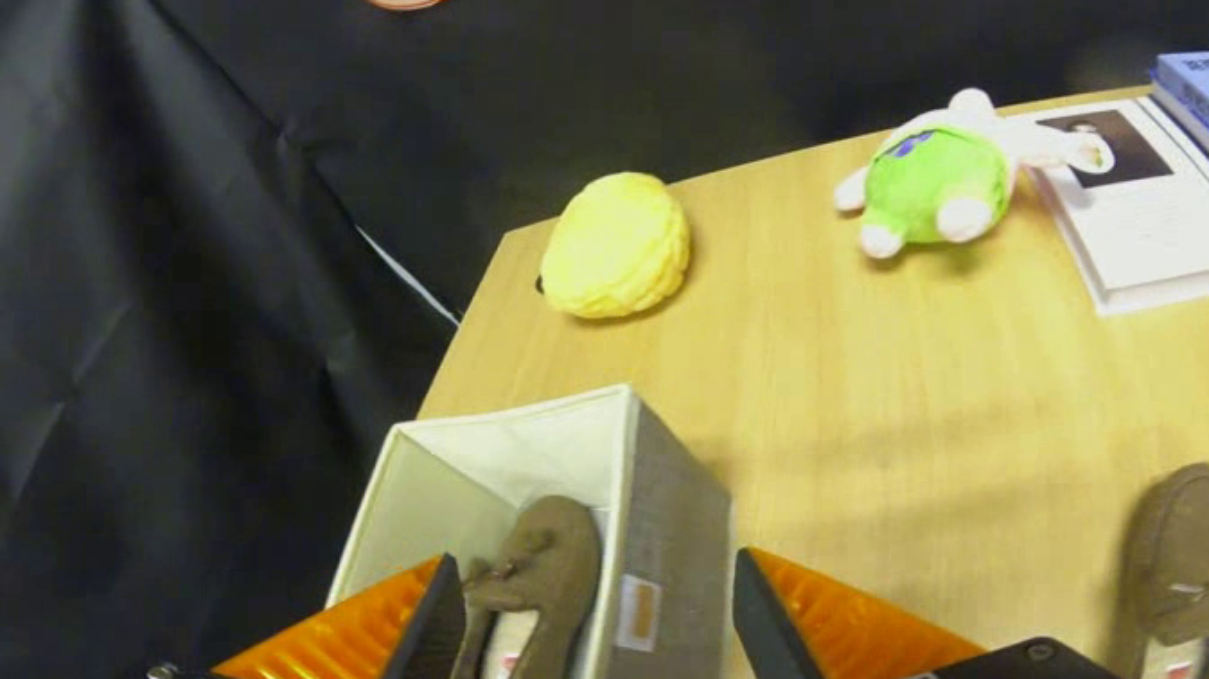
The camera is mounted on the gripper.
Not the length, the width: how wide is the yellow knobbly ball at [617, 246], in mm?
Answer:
144 mm
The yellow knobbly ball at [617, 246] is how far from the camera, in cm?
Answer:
54.6 cm
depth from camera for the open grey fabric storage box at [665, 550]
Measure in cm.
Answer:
27.4 cm
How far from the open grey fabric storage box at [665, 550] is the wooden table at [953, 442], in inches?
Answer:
8.8 in
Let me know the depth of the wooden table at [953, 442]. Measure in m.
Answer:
0.342 m
